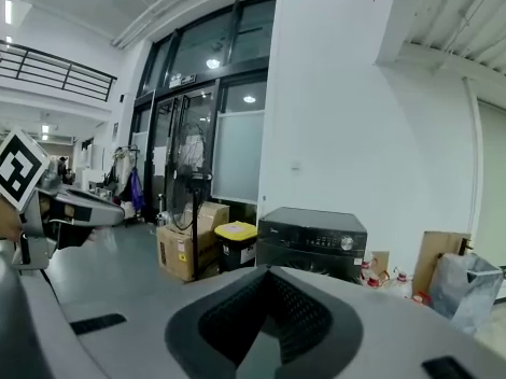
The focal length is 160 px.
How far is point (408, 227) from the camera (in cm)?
126.6
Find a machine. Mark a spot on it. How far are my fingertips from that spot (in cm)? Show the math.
Where the fingertips would meet: at (259, 264), depth: about 10.7 cm
Machine: at (311, 237), depth: about 81.9 cm
Ahead = object depth - fingertip depth = 81.9 - 10.7 = 71.2 cm
Right of the fingertips: about 22.9 cm
Down from the fingertips: about 20.7 cm
Distance = sqrt(ahead^2 + right^2 + down^2) = sqrt(71.2^2 + 22.9^2 + 20.7^2) = 77.6 cm
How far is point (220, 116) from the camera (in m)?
2.340
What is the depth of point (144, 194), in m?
2.892
